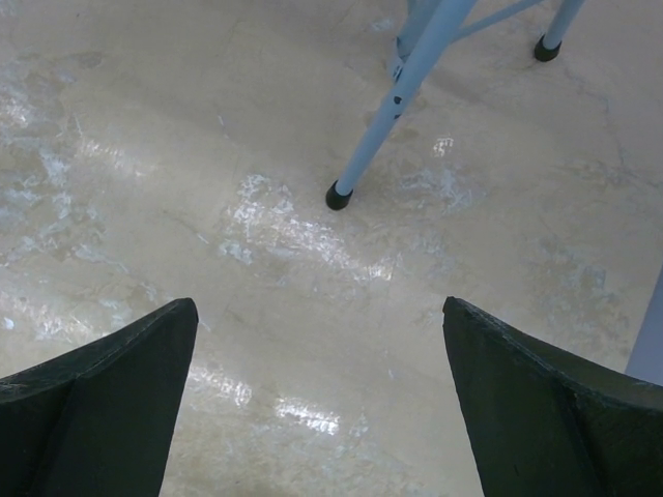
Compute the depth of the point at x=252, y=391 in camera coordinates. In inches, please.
14.8 in or so.
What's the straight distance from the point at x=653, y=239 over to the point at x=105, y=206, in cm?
Roughly 48.9 cm.
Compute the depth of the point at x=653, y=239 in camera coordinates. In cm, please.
Maybe 42.1 cm.
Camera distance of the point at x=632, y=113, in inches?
The depth is 16.5 in.
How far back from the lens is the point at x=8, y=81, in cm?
The camera is 35.2 cm from the point at x=8, y=81.
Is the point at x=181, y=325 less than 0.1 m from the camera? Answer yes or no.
No
